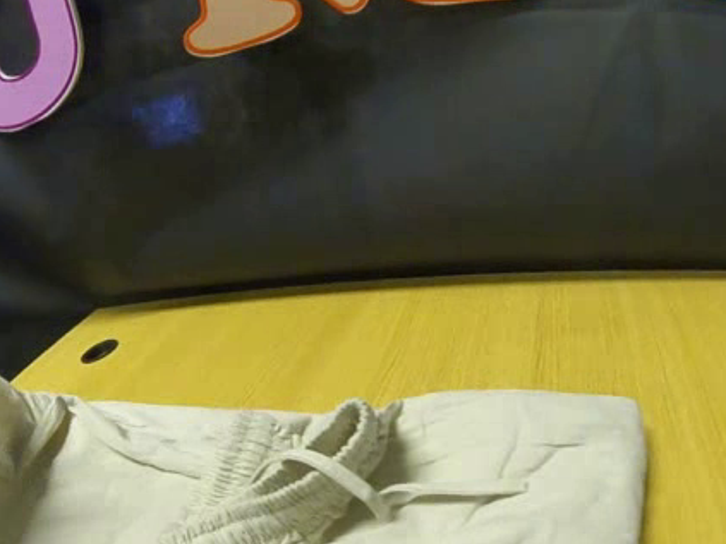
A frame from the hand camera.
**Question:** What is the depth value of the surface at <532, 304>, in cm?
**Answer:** The surface at <532, 304> lies at roughly 54.3 centimetres from the camera.

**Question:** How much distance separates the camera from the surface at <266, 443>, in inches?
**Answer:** The distance between the lens and the surface at <266, 443> is 13.4 inches.

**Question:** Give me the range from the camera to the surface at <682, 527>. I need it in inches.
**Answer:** The surface at <682, 527> appears at a camera distance of 9.3 inches.

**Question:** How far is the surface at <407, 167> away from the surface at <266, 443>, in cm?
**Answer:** The distance separating the surface at <407, 167> and the surface at <266, 443> is roughly 36.1 centimetres.

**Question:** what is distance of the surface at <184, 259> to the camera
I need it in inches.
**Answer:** Measured from the camera, the surface at <184, 259> is 28.1 inches away.

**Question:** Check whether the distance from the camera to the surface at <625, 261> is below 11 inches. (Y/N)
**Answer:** N

